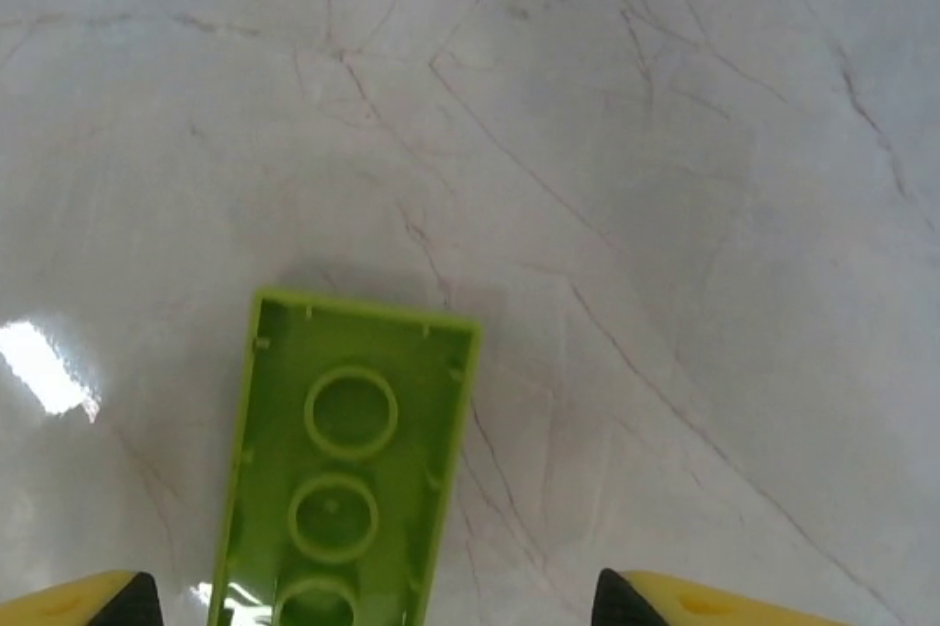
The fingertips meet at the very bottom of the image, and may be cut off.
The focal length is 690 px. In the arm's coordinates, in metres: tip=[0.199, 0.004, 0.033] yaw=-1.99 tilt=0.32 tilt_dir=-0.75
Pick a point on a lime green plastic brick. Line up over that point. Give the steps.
Lime green plastic brick: pixel (342, 528)
Spot straight below the gripper: (370, 578)
Offset right in the image ≈ -0.005 m
Offset up in the image ≈ 0.008 m
Image right, in the arm's axes = (cos(yaw), sin(yaw)) = (cos(-1.99), sin(-1.99)) = (-0.407, -0.913)
Image up, in the arm's axes = (-sin(yaw), cos(yaw)) = (0.913, -0.407)
Move = offset right * image right + offset up * image up = -0.005 * (-0.407, -0.913) + 0.008 * (0.913, -0.407) = (0.009, 0.001) m
Target = tip + move = (0.199, 0.004) + (0.009, 0.001) = (0.208, 0.005) m
Distance to move = sqrt(0.009^2 + 0.001^2) = 0.009 m
Lined up to begin with (within 0.02 m)? 0.009 < 0.02, so yes
